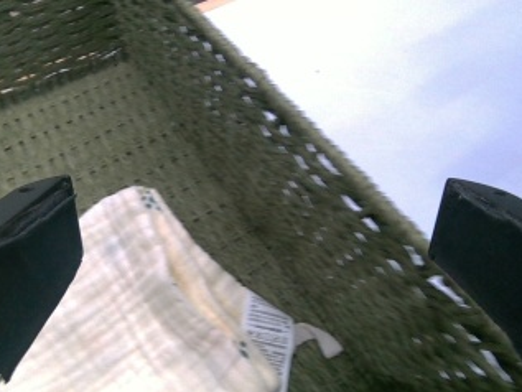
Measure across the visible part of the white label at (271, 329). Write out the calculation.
True size ≈ 4.3 cm
Opposite edges: (252, 291), (289, 366)
Apparent size = sqrt((289 - 252)^2 + (366 - 291)^2) = 84 px
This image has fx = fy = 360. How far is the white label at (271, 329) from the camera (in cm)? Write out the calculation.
Distance = focal length * true size / apparent size = 360 * 4.3 / 84 = 18.4 cm
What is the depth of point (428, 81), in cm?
31.9
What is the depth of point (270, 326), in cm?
19.3
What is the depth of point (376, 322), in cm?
15.9
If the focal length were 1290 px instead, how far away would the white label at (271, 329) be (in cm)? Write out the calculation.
Distance = focal length * true size / apparent size = 1290 * 4.3 / 84 = 66.0 cm
